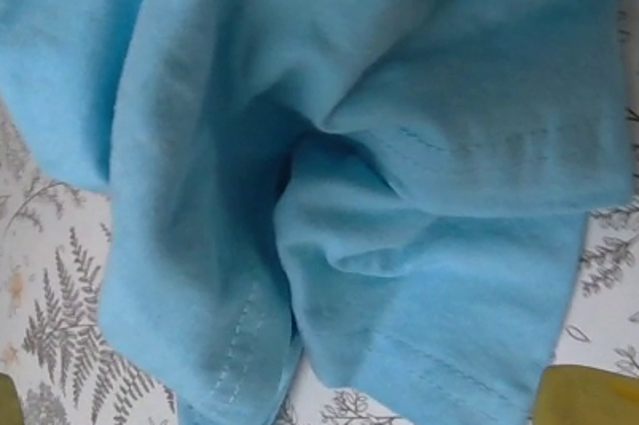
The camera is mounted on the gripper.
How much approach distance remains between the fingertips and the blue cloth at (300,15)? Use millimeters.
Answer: 66 millimeters
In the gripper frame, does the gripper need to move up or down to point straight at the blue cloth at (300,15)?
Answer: Up
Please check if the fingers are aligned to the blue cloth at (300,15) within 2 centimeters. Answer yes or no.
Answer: No
